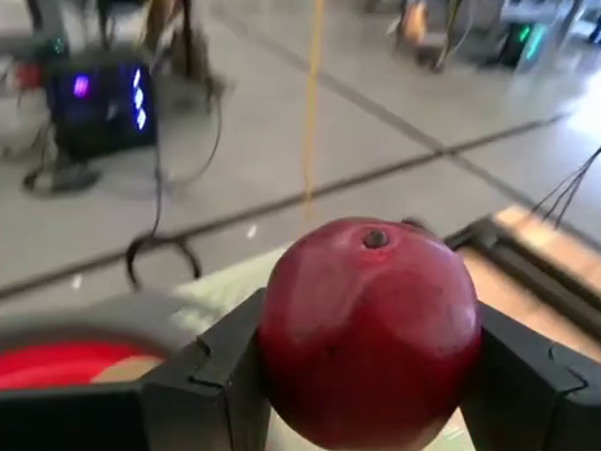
The spot at [155, 151] lies at roughly 2.43 m from the camera.
The spot at [59, 327] and the spot at [117, 194] differ in depth, and the closer of them is the spot at [59, 327].
Given the spot at [168, 265] and the spot at [437, 210], the farther one from the lens is the spot at [437, 210].
Measured from the camera, the spot at [479, 192] is 2.43 m away.
